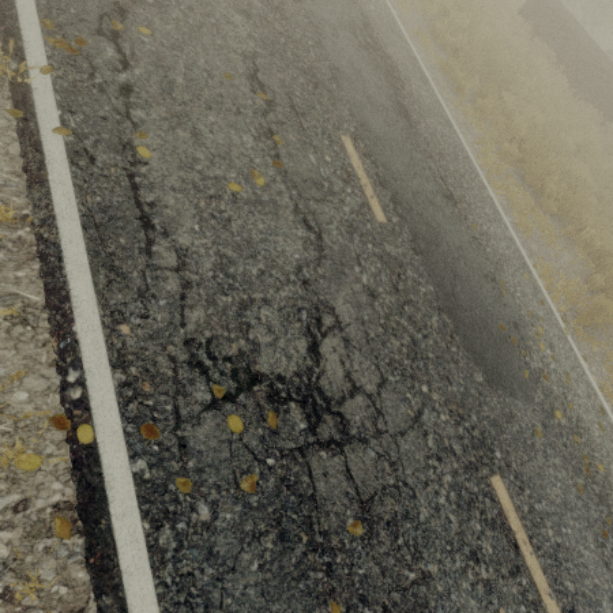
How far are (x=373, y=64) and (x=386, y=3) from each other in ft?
11.0

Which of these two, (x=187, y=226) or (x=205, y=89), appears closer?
(x=187, y=226)

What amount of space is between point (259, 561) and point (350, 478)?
3.45 feet

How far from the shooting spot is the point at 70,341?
11.3 ft

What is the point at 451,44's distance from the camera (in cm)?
1169

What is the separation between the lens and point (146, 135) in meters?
4.75

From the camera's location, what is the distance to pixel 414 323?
5213 millimetres

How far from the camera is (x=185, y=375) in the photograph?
364cm

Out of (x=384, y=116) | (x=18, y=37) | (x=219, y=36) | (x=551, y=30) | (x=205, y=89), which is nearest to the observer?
(x=18, y=37)

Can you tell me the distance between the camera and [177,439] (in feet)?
11.0

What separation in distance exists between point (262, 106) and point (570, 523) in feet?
21.1

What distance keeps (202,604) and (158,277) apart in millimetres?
2596

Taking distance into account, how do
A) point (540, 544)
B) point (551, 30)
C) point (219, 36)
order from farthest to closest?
point (551, 30), point (219, 36), point (540, 544)

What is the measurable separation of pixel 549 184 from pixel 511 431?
7.37m

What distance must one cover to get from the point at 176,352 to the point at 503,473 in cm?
378

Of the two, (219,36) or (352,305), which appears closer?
(352,305)

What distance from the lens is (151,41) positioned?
5532 mm

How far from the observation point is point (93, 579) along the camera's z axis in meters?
2.79

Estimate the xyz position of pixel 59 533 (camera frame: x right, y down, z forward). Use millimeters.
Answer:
(-1577, 1473, 2839)

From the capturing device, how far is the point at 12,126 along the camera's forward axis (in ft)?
14.0

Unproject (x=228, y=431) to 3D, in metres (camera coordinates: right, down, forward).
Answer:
(-0.62, 1.03, 3.54)

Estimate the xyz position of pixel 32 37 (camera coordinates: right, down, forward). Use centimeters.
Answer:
(-264, -259, 477)

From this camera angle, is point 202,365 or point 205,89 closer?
point 202,365
